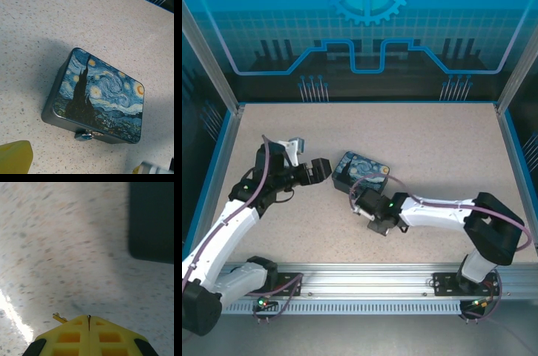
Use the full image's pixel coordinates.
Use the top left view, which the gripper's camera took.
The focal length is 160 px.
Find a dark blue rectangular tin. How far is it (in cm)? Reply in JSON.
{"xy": [101, 98], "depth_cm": 27.3}
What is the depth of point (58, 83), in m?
0.252
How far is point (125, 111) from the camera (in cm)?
29.5
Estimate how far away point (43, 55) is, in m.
0.319
